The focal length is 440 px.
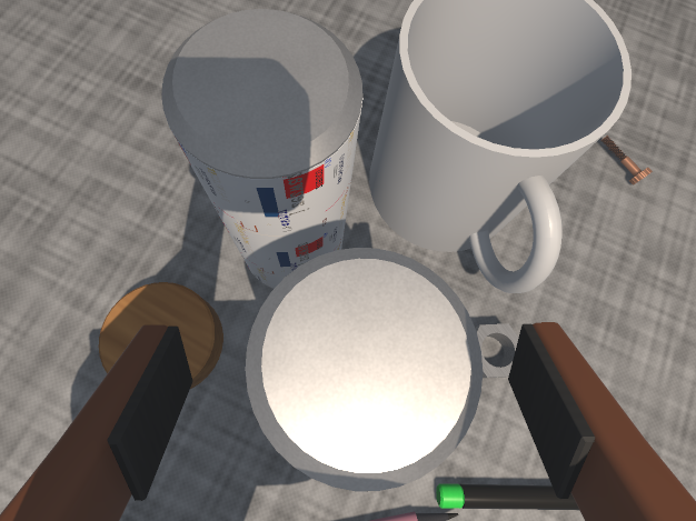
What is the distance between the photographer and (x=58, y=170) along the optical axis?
246 millimetres

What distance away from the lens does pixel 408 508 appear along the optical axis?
206 mm

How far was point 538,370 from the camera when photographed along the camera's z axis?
0.074 m

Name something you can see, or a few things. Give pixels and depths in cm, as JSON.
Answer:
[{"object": "nut", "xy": [507, 346], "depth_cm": 22.5}, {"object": "pen", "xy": [501, 497], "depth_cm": 20.1}, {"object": "bolt", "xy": [626, 161], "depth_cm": 26.1}, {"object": "cylinder", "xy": [169, 312], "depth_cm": 20.6}, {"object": "can", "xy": [364, 369], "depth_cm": 9.3}, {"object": "mug", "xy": [497, 97], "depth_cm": 23.5}]

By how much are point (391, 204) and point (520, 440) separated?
0.442ft

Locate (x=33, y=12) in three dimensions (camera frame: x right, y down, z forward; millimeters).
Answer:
(-197, -156, 276)

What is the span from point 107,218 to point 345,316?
7.76 inches

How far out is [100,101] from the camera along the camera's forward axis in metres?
0.261

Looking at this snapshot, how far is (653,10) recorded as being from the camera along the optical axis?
0.308m

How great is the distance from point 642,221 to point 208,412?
10.39 inches

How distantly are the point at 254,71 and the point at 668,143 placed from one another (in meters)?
0.279

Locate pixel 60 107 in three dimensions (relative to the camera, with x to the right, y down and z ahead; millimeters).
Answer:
(-169, -90, 258)

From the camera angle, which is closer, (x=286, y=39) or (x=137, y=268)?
(x=286, y=39)

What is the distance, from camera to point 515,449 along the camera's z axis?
217 mm

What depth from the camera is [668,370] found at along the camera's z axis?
23.3 cm

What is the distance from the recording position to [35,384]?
0.212 meters

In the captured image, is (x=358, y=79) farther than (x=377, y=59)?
No

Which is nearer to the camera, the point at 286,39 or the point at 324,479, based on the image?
the point at 324,479
